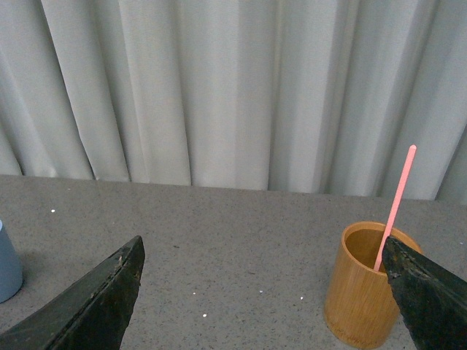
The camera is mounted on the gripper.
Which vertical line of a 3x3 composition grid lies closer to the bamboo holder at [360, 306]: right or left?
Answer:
right
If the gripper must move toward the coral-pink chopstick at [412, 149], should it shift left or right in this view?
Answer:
right
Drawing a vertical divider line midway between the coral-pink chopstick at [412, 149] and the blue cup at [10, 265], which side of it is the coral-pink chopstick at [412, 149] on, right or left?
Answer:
right
